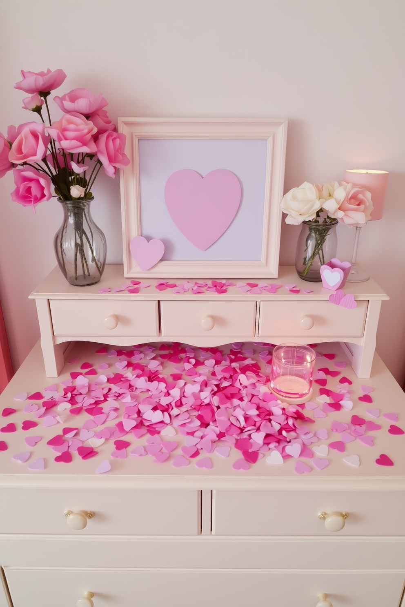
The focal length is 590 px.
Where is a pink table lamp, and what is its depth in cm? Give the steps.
Pixel: (378, 201)
Edges: (356, 282), (372, 169)
Size in pixels = sqrt((372 - 356)**2 + (282 - 169)**2) = 114 px
Physical size ~ 19.7 cm
Depth = focal length * physical size / size in pixels = 590 * 19.7 / 114 = 102.0 cm
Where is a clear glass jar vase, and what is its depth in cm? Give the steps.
Pixel: (79, 244)
Edges: (74, 200), (85, 286)
Size in pixels = sqrt((85 - 74)**2 + (286 - 200)**2) = 87 px
Physical size ~ 14.8 cm
Depth = focal length * physical size / size in pixels = 590 * 14.8 / 87 = 100.4 cm
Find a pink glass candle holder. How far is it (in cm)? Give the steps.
Pixel: (292, 372)
Edges: (292, 343), (292, 401)
Size in pixels = 401 - 343 = 58 px
Physical size ~ 9.9 cm
Depth = focal length * physical size / size in pixels = 590 * 9.9 / 58 = 100.7 cm
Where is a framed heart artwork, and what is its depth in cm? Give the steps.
Pixel: (202, 196)
Edges: (124, 268), (286, 120)
Size in pixels = sqrt((286 - 124)**2 + (268 - 120)**2) = 219 px
Physical size ~ 38.8 cm
Depth = focal length * physical size / size in pixels = 590 * 38.8 / 219 = 104.5 cm
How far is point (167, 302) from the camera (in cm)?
101.8
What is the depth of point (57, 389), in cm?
102.1
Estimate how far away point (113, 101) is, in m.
1.036
